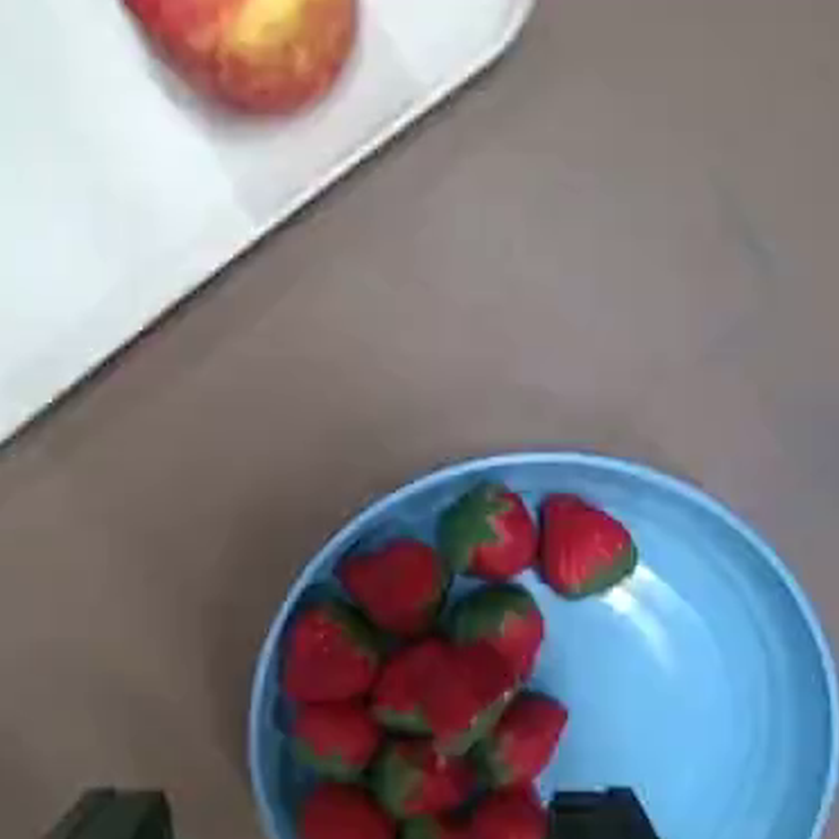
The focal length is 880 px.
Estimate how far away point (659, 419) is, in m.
0.299
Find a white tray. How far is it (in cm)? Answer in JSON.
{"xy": [32, 281], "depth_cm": 29.7}
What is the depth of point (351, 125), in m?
0.286
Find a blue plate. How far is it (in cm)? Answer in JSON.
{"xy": [756, 665], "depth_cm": 30.3}
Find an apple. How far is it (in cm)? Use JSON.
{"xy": [243, 35], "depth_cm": 24.1}
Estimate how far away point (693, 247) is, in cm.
29.0
